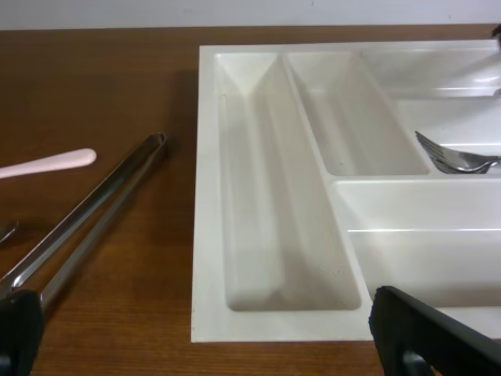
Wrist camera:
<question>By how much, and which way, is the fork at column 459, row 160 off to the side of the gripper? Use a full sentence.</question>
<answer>Taken left-right from the claw, the fork at column 459, row 160 is located 23.6 centimetres right.</answer>
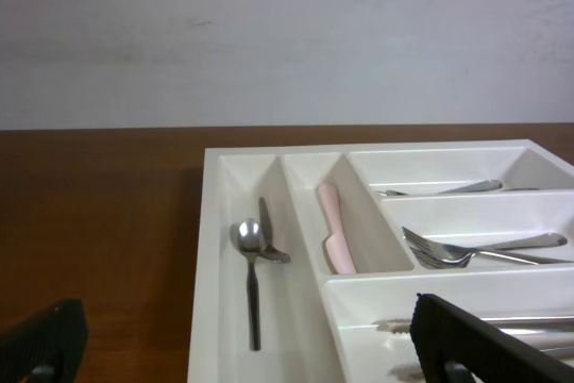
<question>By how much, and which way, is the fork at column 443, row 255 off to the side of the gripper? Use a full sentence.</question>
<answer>Taken left-right from the claw, the fork at column 443, row 255 is located 18.8 centimetres right.</answer>
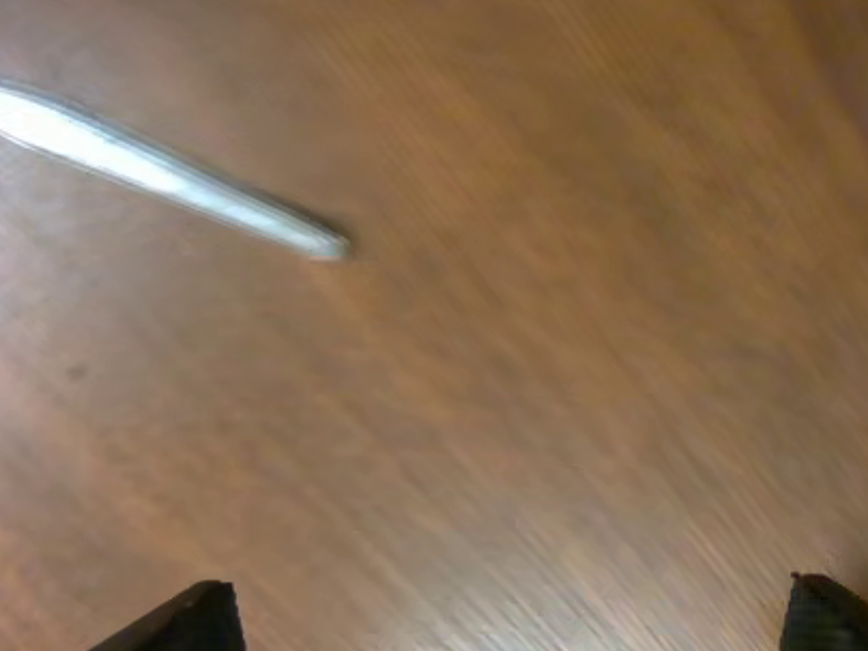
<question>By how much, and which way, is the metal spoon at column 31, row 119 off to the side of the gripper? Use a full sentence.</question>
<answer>Taken left-right from the claw, the metal spoon at column 31, row 119 is located 10.1 centimetres left.</answer>
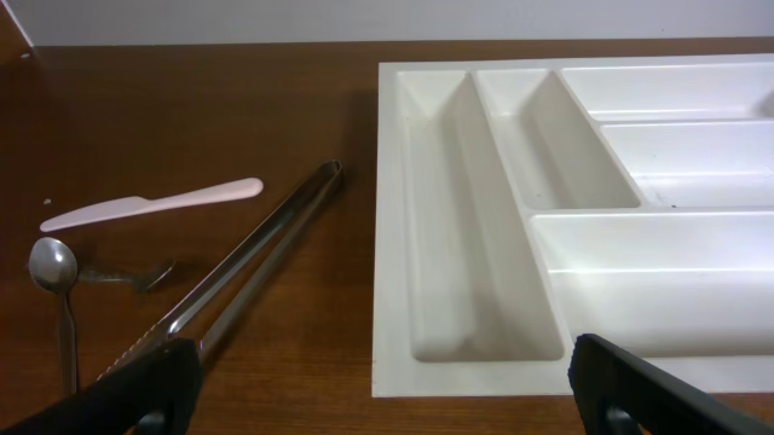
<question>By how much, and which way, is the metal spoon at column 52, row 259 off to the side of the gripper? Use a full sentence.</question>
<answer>Taken left-right from the claw, the metal spoon at column 52, row 259 is located 23.1 centimetres left.</answer>
